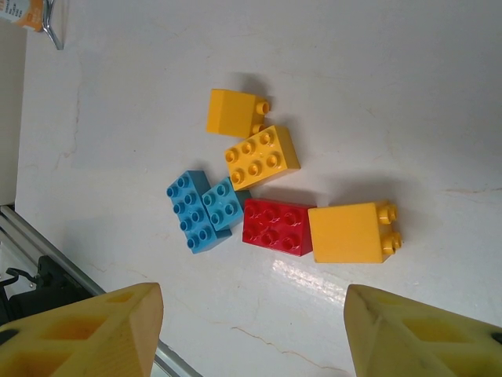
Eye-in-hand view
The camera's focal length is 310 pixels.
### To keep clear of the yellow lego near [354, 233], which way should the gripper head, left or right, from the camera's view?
left

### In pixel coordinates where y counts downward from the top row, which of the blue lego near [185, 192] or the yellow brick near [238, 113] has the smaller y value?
the yellow brick

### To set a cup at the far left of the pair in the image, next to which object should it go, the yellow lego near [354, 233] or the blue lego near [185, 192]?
the blue lego

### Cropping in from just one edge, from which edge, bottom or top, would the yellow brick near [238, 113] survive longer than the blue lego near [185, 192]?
bottom

